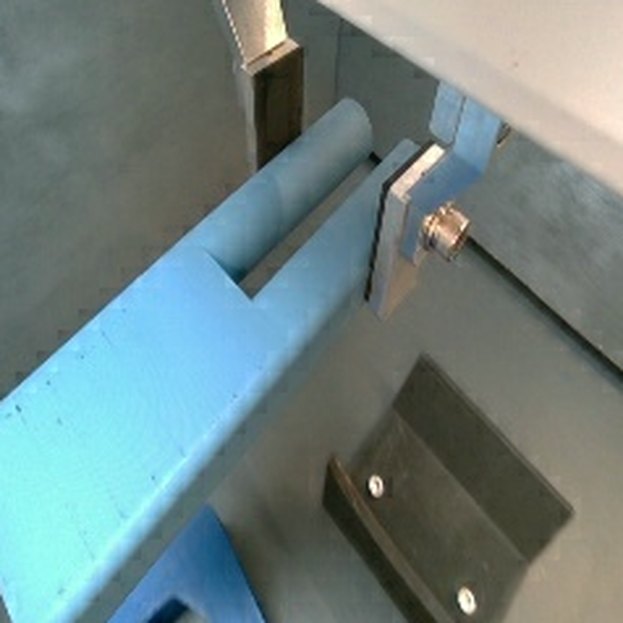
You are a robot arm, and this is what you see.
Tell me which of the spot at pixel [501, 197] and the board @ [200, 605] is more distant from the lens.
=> spot at pixel [501, 197]
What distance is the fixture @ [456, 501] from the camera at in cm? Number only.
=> 28.8
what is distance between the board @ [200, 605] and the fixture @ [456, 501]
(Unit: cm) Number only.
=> 17.7
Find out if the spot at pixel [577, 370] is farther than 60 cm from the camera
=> Nope.
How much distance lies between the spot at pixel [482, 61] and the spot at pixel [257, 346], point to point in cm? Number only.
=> 7.5
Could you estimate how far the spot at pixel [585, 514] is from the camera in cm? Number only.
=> 29.3
